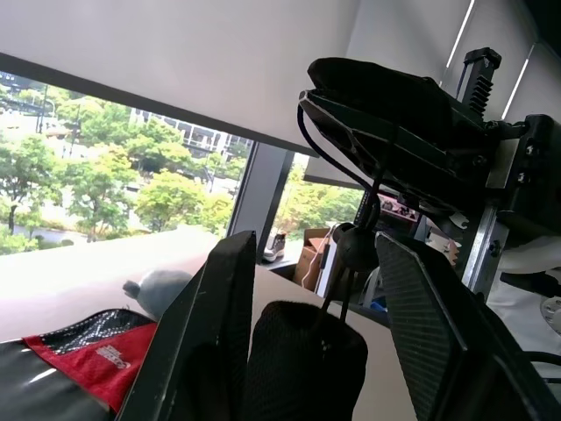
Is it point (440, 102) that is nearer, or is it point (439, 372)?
point (439, 372)

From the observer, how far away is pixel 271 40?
2.245 ft

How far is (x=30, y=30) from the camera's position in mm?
400

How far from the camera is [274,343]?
0.11m

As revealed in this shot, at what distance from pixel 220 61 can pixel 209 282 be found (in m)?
0.61

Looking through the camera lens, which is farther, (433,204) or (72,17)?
(72,17)

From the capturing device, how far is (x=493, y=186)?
0.407ft

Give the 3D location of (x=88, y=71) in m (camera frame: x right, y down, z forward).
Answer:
(-0.258, -0.189, 0.458)

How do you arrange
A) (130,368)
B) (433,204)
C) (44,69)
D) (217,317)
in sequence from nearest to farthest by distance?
(217,317) → (433,204) → (130,368) → (44,69)

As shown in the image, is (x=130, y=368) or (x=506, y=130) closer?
(x=506, y=130)

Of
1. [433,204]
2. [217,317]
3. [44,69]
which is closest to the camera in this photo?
[217,317]

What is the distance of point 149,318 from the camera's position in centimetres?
34.9

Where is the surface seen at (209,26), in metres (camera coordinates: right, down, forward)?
(-0.117, -0.308, 0.569)

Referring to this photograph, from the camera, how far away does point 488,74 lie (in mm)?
171

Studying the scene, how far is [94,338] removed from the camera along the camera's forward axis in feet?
0.97

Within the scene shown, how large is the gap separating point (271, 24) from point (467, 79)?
23.42 inches

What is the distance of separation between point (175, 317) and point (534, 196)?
121 millimetres

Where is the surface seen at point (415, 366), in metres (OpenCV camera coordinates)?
(0.029, 0.033, 0.073)

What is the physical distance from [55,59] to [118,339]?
1.174 ft

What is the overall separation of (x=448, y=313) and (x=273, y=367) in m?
0.06

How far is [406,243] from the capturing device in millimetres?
102

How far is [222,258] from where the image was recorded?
8.0 cm

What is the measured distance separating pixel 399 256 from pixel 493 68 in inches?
5.33
